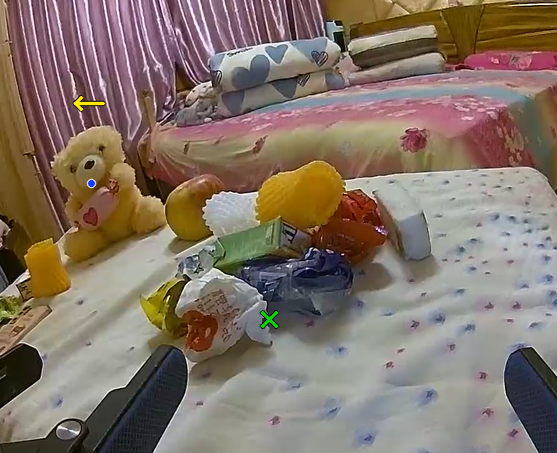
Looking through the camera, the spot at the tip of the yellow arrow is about 7.4 ft away.
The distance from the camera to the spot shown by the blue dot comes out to 1.9 ft.
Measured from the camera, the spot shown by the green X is 1.0 ft away.
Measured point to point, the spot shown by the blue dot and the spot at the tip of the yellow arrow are 7.0 ft apart.
